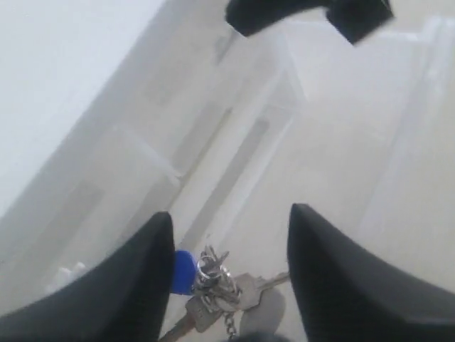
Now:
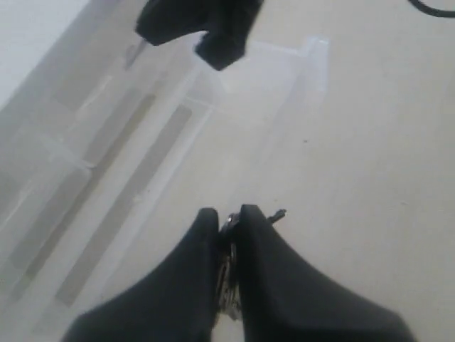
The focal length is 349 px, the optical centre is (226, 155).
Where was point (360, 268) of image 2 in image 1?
out of view
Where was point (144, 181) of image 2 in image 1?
[216, 195]
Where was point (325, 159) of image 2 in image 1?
[437, 178]
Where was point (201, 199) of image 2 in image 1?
[281, 218]
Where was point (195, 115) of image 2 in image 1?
[273, 125]
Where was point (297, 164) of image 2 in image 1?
[401, 183]
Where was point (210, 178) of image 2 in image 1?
[291, 195]
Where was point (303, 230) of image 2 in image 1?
[413, 262]
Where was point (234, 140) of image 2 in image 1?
[320, 153]
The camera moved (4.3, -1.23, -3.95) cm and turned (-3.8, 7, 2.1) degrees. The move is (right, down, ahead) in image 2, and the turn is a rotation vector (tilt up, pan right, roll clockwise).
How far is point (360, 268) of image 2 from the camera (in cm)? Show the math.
Same point in image 1: out of view, so can't triangulate
Depth by eye ≈ 32.3 cm
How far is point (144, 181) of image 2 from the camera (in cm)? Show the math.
Same point in image 1: (216, 195)
Lens distortion: small
Corrected for the turn = (216, 195) rotated by (3.8, -7, -2.1) degrees = (174, 173)
Shift in x = 174 - 144 = 30 px
Pixels from centre = 174 - 226 = -52 px
Depth = (focal length · move right - pixels from centre · move ahead) / shift = (349 · 4.3 - (-52) · (-3.95)) / 30 = (1500.7 - 205.4) / 30 = 1295.3 / 30 = 43.2 cm
